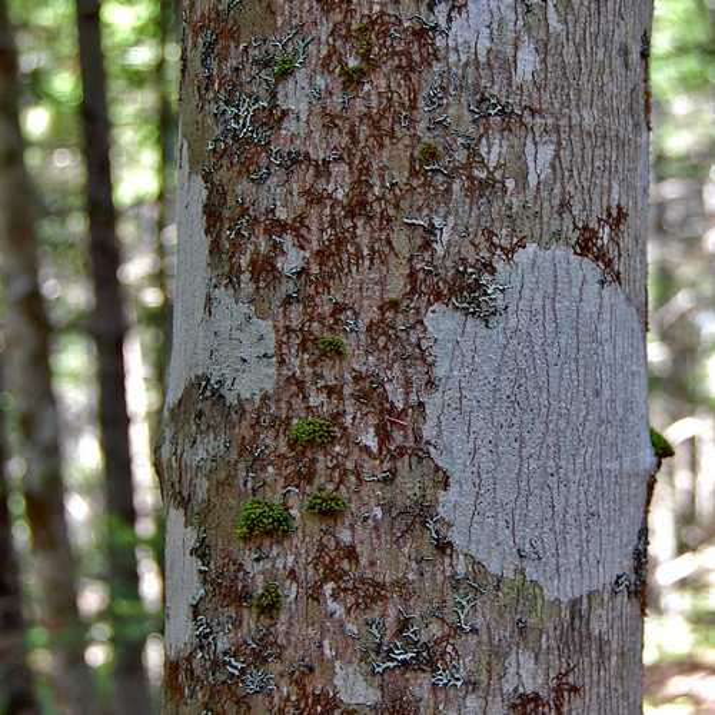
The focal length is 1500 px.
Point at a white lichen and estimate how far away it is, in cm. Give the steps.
Pixel: (353, 685)
Edge pixels: (335, 667), (373, 704)
Size in the image = √((373 − 335)² + (704 − 667)²) = 53 px
Real size ≈ 2.9 cm
Depth = focal length × real size / size in the image = 1500 × 2.9 / 53 = 82.1 cm
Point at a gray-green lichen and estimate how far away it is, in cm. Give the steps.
Pixel: (212, 318)
Edge pixels: (183, 149), (235, 401)
Size in the image = √((235 − 183)² + (401 − 149)²) = 257 px
Real size ≈ 14.8 cm
Depth = focal length × real size / size in the image = 1500 × 14.8 / 257 = 86.4 cm
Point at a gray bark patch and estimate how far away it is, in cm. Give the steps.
Pixel: (542, 426)
Edge pixels: (539, 249), (548, 595)
Size in the image = √((548 − 539)² + (595 − 249)²) = 346 px
Real size ≈ 19.1 cm
Depth = focal length × real size / size in the image = 1500 × 19.1 / 346 = 82.8 cm
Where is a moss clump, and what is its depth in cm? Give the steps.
Pixel: (263, 519)
Edge pixels: (236, 522), (292, 516)
Size in the image = √((292 − 236)² + (522 − 516)²) = 56 px
Real size ≈ 3.1 cm
Depth = focal length × real size / size in the image = 1500 × 3.1 / 56 = 83.0 cm
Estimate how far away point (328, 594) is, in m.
0.804
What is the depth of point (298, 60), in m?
0.831
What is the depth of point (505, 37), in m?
0.822
